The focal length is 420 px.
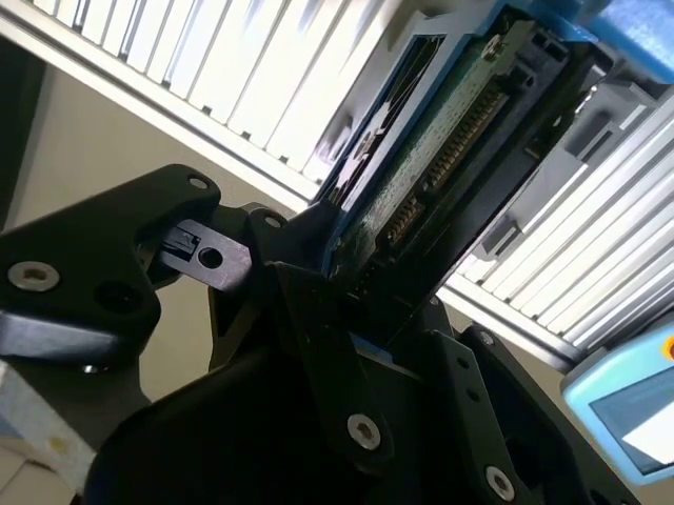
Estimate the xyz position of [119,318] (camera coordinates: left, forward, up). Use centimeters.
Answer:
(3.4, 6.4, -1.0)

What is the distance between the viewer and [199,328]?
1.597m

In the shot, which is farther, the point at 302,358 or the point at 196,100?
the point at 196,100

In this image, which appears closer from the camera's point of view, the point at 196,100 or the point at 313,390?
the point at 313,390

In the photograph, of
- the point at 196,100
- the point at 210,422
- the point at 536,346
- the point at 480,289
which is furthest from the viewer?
the point at 536,346

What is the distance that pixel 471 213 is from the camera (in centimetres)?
9.8

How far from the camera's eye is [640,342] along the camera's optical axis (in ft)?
1.364

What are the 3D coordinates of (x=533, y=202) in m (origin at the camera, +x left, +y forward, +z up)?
(-0.183, 0.386, 0.050)

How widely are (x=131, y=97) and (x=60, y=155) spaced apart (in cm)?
114.5

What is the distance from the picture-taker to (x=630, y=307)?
44.1 centimetres

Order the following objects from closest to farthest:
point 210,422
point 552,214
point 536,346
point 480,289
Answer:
1. point 210,422
2. point 552,214
3. point 480,289
4. point 536,346

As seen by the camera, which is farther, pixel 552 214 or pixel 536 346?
pixel 536 346

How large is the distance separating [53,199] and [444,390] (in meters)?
1.611

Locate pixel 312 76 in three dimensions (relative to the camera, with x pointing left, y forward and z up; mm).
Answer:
(22, 354, 154)

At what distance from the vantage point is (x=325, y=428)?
0.061 meters

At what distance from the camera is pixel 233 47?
1.139 ft

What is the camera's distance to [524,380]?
0.102 metres

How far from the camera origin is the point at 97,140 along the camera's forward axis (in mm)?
1247

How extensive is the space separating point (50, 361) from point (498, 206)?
0.302 feet

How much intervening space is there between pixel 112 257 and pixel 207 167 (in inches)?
50.32

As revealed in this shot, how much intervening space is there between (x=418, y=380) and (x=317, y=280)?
0.031m

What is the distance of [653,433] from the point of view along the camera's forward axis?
0.475m

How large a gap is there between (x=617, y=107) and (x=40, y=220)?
405 mm
